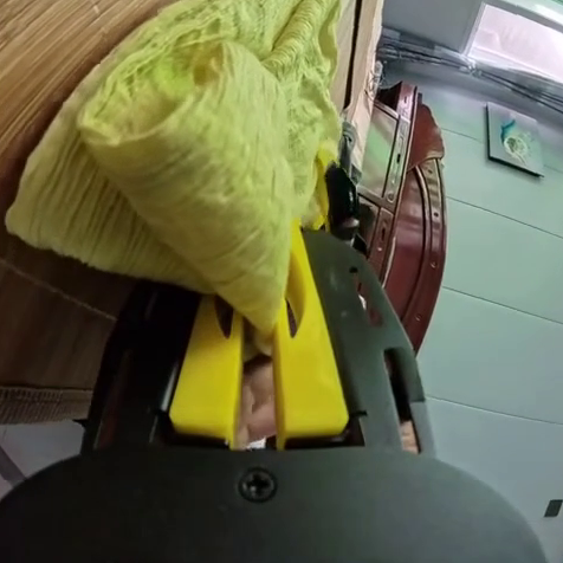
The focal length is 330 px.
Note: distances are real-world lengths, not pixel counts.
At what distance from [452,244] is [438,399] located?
3.125 feet

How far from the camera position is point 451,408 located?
5.636ft

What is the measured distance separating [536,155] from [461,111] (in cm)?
73.1

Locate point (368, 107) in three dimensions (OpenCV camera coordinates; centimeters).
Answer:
(54.1, -102.4, 178.9)

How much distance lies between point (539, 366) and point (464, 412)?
61.2 cm

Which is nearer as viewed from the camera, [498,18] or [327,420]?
[327,420]

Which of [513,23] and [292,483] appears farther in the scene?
[513,23]

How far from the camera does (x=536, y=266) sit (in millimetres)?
1920

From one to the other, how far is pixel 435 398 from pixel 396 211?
107.3cm

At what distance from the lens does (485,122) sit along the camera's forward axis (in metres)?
2.28

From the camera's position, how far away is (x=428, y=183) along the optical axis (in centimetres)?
204.7

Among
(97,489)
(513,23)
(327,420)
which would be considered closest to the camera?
(97,489)

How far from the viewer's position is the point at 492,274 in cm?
192.6

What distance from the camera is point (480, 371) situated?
1764mm

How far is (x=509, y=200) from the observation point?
2070 millimetres

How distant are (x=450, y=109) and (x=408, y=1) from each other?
0.93 metres

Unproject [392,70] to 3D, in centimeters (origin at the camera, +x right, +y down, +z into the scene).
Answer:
(95.1, -169.0, 231.0)

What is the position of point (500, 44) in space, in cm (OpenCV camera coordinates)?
(192.1, -188.1, 199.7)

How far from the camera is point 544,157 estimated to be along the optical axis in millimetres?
2163

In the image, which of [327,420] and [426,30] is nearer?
[327,420]

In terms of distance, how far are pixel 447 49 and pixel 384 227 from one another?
1.79m

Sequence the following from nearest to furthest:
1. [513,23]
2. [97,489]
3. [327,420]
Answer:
[97,489]
[327,420]
[513,23]

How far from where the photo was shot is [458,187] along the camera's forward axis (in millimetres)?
2117
